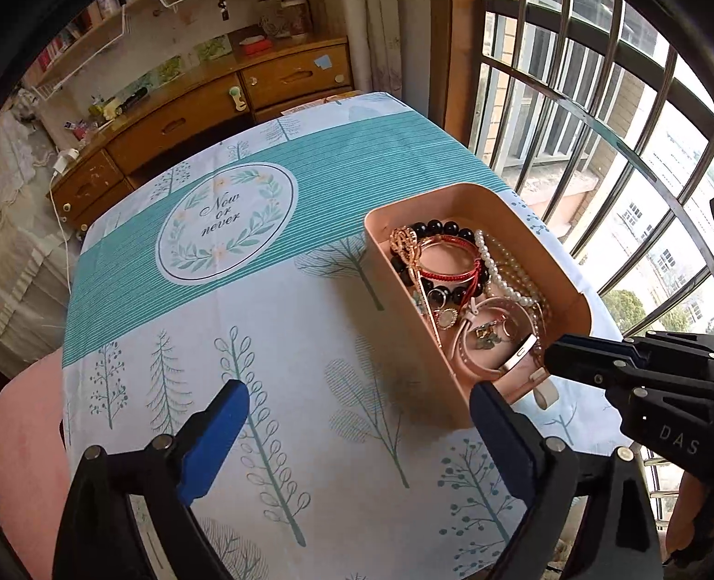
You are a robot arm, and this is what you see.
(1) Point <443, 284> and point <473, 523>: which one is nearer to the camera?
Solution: point <473, 523>
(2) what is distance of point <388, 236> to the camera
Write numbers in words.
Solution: twenty-six centimetres
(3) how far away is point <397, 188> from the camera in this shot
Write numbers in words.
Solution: thirty centimetres
